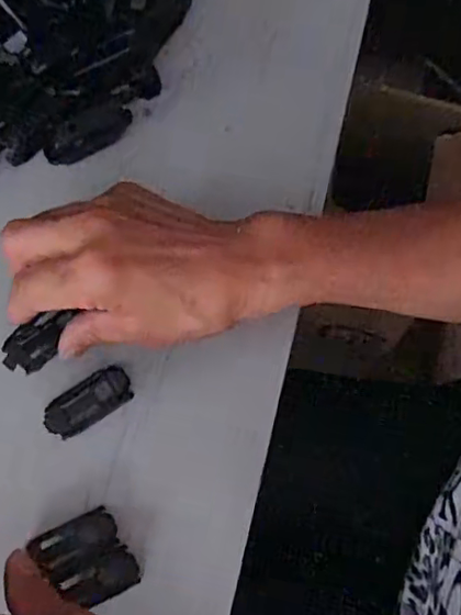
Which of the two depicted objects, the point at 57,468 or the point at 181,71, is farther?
the point at 181,71

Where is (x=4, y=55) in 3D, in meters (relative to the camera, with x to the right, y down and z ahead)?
(-0.133, -0.145, 0.376)

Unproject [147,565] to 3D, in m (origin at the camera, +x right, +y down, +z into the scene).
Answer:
(-0.044, 0.136, 0.324)

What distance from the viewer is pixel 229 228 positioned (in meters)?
0.321

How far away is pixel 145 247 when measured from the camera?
28.8 cm

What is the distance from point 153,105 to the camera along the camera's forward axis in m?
0.403

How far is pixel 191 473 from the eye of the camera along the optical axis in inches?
13.52

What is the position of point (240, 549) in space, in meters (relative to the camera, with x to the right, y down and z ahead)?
(0.004, 0.130, 0.334)

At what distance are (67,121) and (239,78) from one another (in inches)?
4.39

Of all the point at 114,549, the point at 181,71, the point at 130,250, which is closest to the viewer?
the point at 130,250

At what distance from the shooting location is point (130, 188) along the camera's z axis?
31.5cm

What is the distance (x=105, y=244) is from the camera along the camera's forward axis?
280mm

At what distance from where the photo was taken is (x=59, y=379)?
0.339 meters

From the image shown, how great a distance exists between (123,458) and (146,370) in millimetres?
49

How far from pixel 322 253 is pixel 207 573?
0.571 ft

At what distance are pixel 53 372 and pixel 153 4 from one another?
0.775 ft

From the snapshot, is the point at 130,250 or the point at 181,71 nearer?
the point at 130,250

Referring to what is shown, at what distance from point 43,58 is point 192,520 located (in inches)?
10.98

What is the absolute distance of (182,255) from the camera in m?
0.296

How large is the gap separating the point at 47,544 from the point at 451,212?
10.65 inches

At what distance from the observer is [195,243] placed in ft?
0.999

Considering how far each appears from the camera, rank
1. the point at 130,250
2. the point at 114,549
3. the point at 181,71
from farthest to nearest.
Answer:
the point at 181,71
the point at 114,549
the point at 130,250
